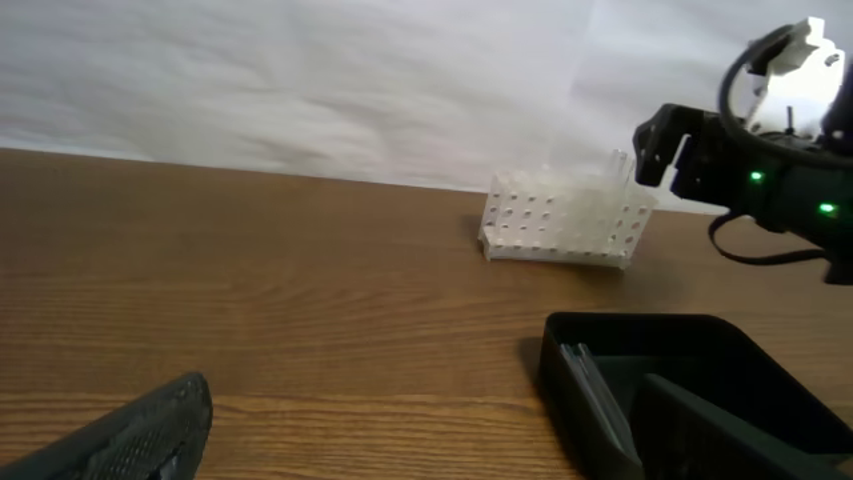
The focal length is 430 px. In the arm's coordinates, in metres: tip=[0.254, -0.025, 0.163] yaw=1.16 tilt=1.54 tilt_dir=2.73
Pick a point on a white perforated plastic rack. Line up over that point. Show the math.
White perforated plastic rack: pixel (567, 219)
Going straight down, the gripper lands: below the image
Offset right in the image ≈ 0.162 m
Offset up in the image ≈ 0.385 m
Image right, in the arm's axes = (cos(yaw), sin(yaw)) = (cos(1.16), sin(1.16)) = (0.399, 0.917)
Image up, in the arm's axes = (-sin(yaw), cos(yaw)) = (-0.917, 0.399)
Move = offset right · image right + offset up · image up = 0.162 · (0.399, 0.917) + 0.385 · (-0.917, 0.399) = (-0.288, 0.302) m
Target = tip + move = (0.254, -0.025) + (-0.288, 0.302) = (-0.034, 0.277) m
Distance to move = √((-0.288)² + 0.302²) = 0.417 m
Lined up before the move (within 0.02 m)? 0.417 ≥ 0.02, so no
